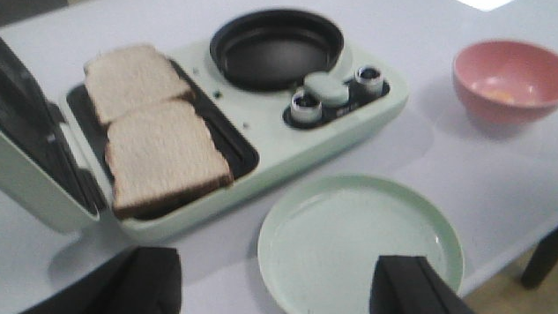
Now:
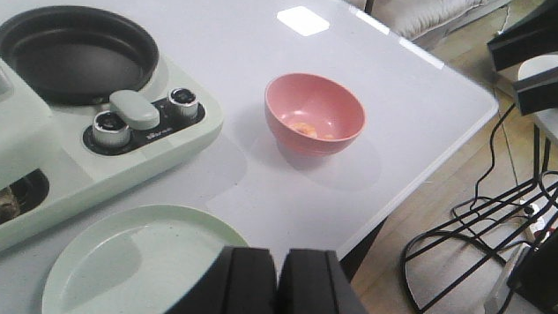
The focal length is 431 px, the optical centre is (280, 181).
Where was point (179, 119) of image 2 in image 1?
[365, 95]
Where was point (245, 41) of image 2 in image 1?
[427, 17]
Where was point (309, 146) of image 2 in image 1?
[506, 113]
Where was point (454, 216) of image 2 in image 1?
out of view
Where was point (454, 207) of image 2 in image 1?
out of view
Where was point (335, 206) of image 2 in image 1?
[540, 175]
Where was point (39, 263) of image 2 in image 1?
[253, 222]
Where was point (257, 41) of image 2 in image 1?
[440, 14]
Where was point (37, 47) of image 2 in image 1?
[244, 47]
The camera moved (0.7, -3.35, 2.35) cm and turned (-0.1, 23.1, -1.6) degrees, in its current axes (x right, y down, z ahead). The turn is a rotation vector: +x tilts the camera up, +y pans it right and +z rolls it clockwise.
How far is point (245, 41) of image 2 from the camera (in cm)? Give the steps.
Match in image 1: (427, 17)
Lens distortion: small
Corrected for the turn = (427, 17) rotated by (0.1, -23.1, 1.6) degrees = (252, 26)
Shift in y = 26 - 41 = -15 px
Pixels from centre = 26 - 181 = -155 px
Depth = (focal length * move down - pixels from centre * move ahead) / shift = (431 * (-3.35) - (-155) * 2.35) / (-15) = (-1443.85 - (-364.25)) / (-15) = -1079.6 / (-15) = 72.0 cm
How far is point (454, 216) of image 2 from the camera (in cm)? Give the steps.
Match in image 1: out of view, so can't triangulate
Depth ~ 175.4 cm
